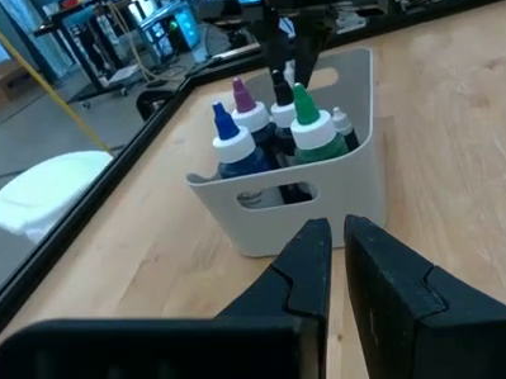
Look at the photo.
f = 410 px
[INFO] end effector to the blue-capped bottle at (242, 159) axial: 16.8cm
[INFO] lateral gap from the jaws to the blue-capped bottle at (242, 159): 4.6cm to the left
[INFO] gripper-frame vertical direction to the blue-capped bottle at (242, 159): down
